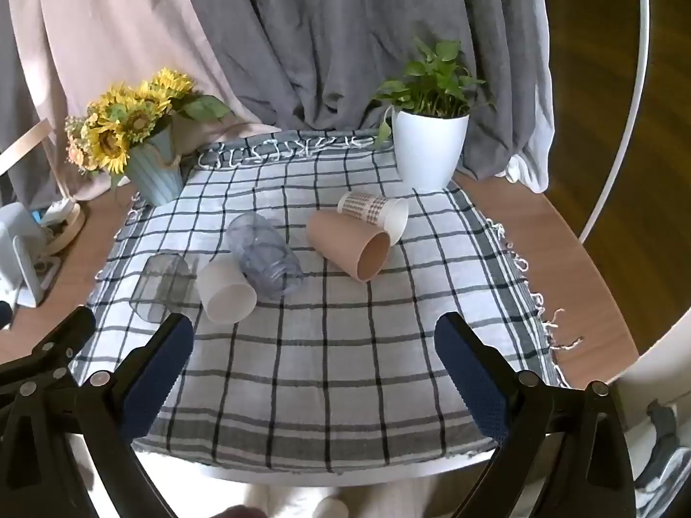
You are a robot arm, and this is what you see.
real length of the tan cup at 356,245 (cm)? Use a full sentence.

Measured along its longest side, the tan cup at 356,245 is about 12.3 cm.

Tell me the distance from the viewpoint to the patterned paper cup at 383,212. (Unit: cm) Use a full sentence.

The depth of the patterned paper cup at 383,212 is 40.9 cm.

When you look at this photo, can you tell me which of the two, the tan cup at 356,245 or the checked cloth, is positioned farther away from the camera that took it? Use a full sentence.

Of the two, the tan cup at 356,245 and the checked cloth, the farther is the tan cup.

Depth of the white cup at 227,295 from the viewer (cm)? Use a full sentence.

Measured from the camera, the white cup at 227,295 is 34.5 cm away.

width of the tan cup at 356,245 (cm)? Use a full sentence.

The real-world width of the tan cup at 356,245 is close to 6.5 cm.

